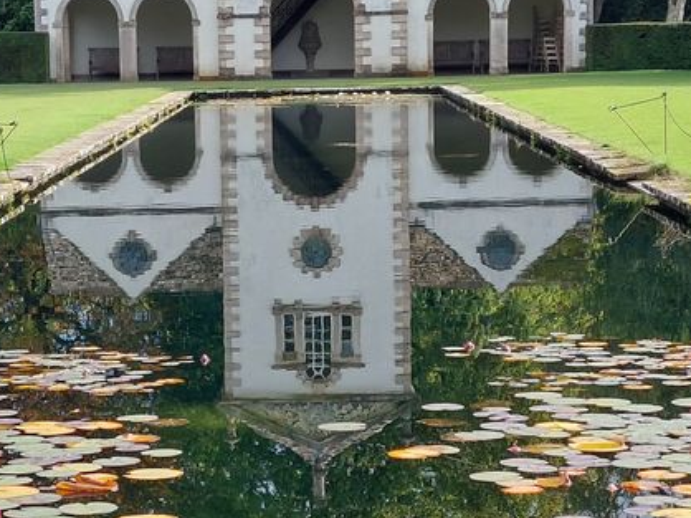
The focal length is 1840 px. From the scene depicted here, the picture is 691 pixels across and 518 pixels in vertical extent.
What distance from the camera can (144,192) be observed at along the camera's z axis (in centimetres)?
1698

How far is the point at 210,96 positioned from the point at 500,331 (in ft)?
88.5

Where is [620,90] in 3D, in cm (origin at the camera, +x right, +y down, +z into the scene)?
(500, -307, 3379)

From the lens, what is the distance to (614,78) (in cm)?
3942

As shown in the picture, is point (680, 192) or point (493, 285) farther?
point (680, 192)

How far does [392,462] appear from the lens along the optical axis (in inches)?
271

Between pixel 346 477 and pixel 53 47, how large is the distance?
3760 cm

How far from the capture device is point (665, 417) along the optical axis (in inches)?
301

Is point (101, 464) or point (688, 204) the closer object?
point (101, 464)

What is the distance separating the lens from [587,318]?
10.2m

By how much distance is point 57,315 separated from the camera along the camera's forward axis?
10.4 meters

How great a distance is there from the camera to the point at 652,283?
445 inches

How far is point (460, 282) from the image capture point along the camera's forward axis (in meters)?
11.4

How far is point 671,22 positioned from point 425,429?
39666 millimetres

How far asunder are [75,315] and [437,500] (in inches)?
179

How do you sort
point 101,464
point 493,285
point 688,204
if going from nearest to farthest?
point 101,464 < point 493,285 < point 688,204

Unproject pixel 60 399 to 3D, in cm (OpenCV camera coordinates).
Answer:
(-126, 62, 808)

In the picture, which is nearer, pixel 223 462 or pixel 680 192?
pixel 223 462

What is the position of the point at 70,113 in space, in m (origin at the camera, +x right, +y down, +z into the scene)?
(-4.33, -2.29, 28.72)

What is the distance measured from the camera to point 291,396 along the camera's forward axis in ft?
26.7

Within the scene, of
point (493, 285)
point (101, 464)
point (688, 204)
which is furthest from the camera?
point (688, 204)

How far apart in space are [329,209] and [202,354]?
19.8 ft

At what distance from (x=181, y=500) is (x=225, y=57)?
37400mm
